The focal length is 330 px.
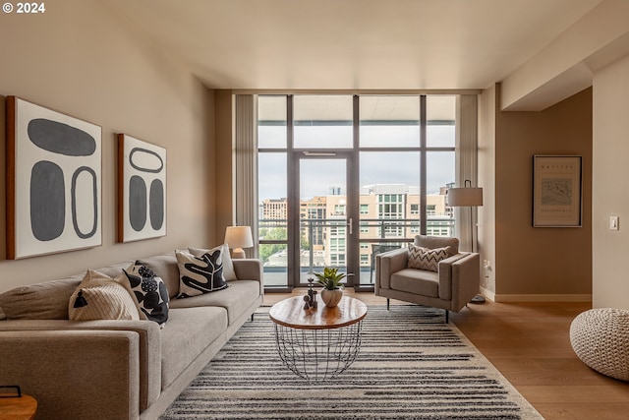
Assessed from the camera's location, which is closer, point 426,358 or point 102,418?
point 102,418

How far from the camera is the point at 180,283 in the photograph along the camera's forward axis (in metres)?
2.90

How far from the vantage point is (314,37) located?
10.1 ft

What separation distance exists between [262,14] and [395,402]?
3.02 metres

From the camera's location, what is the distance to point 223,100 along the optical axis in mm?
4629

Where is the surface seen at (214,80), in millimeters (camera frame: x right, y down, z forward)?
(-1258, -1636, 4191)

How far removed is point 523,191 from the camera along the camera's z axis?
13.9 feet

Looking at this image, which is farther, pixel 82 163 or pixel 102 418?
pixel 82 163

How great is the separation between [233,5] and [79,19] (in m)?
1.07

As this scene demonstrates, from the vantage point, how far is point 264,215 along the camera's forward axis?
4.82 m

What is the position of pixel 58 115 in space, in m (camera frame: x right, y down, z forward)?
(-1.58, -0.58, 2.05)

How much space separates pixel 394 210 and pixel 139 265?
11.3 feet

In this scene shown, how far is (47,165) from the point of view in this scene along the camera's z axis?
1969 mm

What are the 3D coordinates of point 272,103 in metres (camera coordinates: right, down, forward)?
(-0.61, -1.54, 4.82)

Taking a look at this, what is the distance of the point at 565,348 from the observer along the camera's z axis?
283 cm

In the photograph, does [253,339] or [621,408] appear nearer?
[621,408]

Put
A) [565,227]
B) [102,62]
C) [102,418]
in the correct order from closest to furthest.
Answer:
[102,418], [102,62], [565,227]

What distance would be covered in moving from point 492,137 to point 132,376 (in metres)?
4.55

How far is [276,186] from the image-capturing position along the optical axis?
482 cm

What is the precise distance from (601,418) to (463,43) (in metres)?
3.11

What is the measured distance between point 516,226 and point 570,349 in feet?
5.83

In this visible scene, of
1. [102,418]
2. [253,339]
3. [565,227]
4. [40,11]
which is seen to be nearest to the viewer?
[102,418]

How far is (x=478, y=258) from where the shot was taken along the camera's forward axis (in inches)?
151
